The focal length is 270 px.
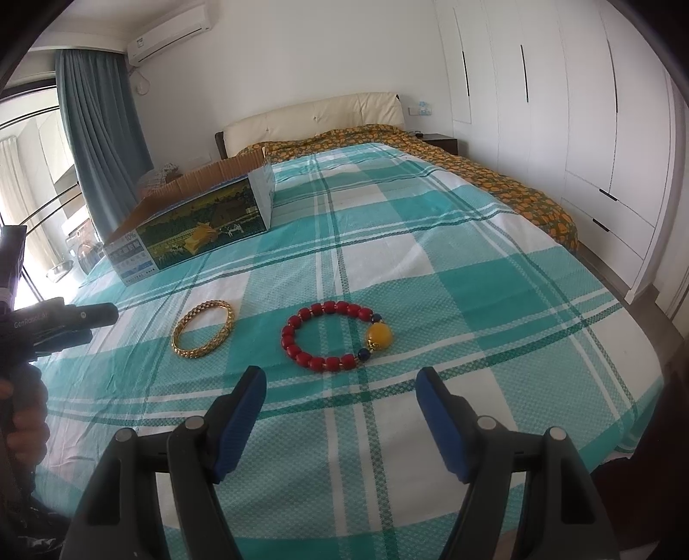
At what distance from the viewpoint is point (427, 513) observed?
88 millimetres

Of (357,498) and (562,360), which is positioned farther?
(562,360)

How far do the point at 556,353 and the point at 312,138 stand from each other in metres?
2.311

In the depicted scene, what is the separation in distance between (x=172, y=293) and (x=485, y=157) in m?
2.626

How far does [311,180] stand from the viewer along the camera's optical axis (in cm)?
48.2

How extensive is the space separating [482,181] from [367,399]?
4.231 ft

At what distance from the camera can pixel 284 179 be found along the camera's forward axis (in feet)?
1.748

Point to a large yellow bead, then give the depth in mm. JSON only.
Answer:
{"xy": [380, 335], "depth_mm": 163}

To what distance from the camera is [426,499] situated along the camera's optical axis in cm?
9.4

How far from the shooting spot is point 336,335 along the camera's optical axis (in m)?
0.184

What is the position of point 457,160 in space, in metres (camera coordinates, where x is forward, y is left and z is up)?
(1.341, -0.721, 0.840)

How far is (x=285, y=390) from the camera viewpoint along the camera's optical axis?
6.21 inches

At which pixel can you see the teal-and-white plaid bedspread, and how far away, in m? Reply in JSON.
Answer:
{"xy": [429, 258], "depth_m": 0.230}

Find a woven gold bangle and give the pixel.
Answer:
(203, 329)

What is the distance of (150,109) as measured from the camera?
1.589m

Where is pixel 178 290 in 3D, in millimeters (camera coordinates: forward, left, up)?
(277, 194, 9)

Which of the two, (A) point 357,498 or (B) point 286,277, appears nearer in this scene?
(A) point 357,498

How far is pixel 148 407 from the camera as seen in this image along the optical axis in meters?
0.157

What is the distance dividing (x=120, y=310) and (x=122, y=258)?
8.4 centimetres

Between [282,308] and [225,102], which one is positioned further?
[225,102]
